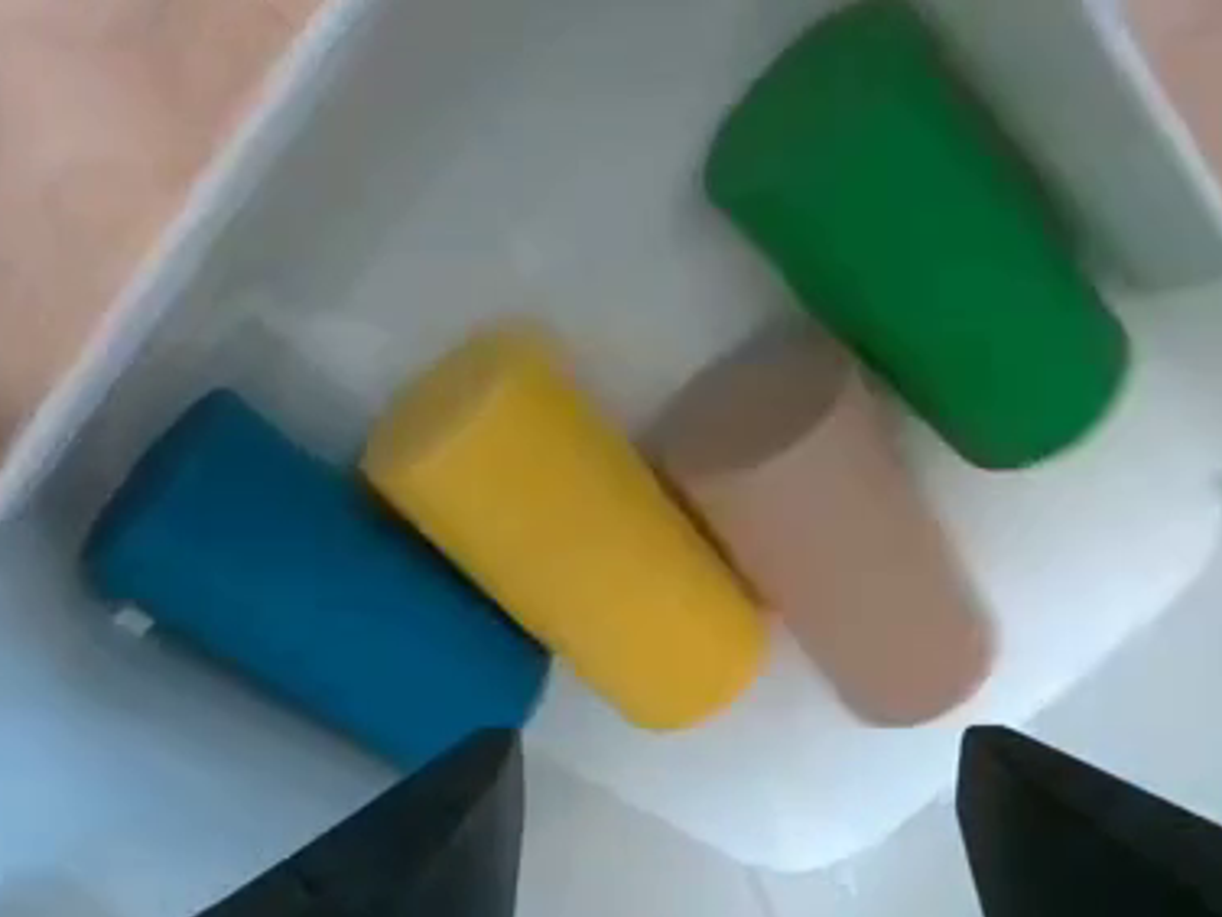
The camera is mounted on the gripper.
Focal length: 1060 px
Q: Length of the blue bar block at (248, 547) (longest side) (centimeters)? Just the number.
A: 6.3
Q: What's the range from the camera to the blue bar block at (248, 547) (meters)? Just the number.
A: 0.137
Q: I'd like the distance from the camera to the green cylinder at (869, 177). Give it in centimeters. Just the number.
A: 13.0
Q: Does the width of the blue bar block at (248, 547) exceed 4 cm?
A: no
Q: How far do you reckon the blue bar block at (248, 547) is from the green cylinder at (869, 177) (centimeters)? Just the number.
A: 9.2
